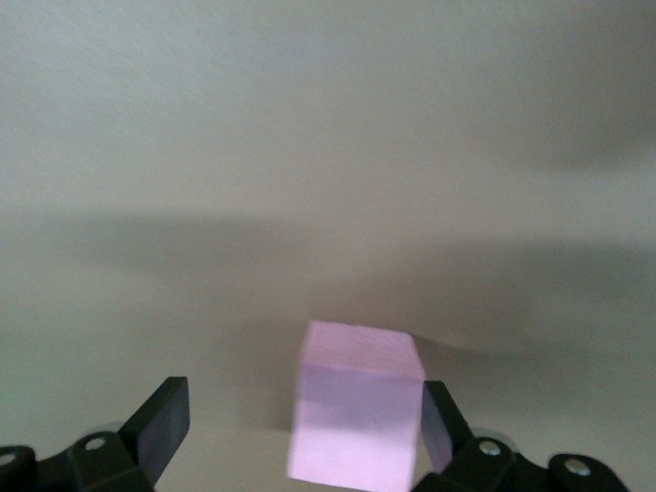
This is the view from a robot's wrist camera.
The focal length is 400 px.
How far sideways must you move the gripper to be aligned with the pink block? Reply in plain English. 24 millimeters to the right, roughly.
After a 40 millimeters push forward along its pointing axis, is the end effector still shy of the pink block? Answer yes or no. No.
